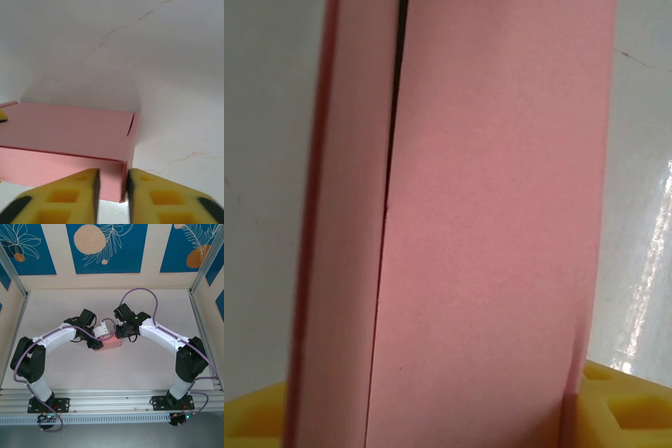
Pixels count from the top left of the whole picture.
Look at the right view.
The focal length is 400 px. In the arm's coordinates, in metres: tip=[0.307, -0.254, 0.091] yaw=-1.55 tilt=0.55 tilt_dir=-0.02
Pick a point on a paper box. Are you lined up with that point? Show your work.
Paper box: pixel (474, 251)
Spot straight below the gripper: (461, 377)
Error right in the image ≈ 0.002 m
Error up in the image ≈ 0.028 m
Image right, in the arm's axes = (cos(yaw), sin(yaw)) = (cos(-1.55), sin(-1.55)) = (0.021, -1.000)
Image up, in the arm's axes = (-sin(yaw), cos(yaw)) = (1.000, 0.021)
Move = error right × image right + error up × image up = 0.002 × (0.021, -1.000) + 0.028 × (1.000, 0.021) = (0.028, -0.001) m
Target = tip + move = (0.307, -0.254) + (0.028, -0.001) = (0.335, -0.255) m
Length of the move = √(0.028² + (-0.001)²) = 0.028 m
Lined up (within 0.02 m)? 0.028 ≥ 0.02, so no
